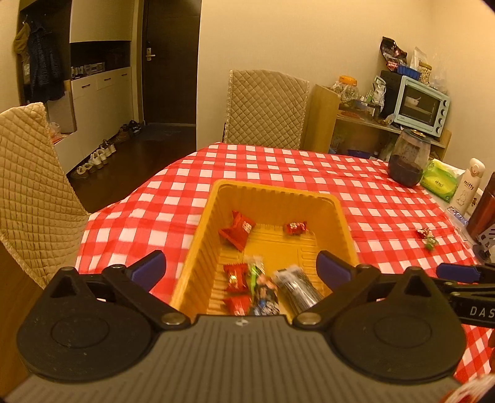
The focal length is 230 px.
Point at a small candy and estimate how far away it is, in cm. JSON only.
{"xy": [238, 234], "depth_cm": 35.0}
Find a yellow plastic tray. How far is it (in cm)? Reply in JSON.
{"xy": [272, 206], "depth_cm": 38.8}
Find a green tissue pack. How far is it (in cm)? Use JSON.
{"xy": [437, 179], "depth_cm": 56.1}
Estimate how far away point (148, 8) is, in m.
2.12
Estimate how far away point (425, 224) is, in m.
0.43
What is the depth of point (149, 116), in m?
2.98
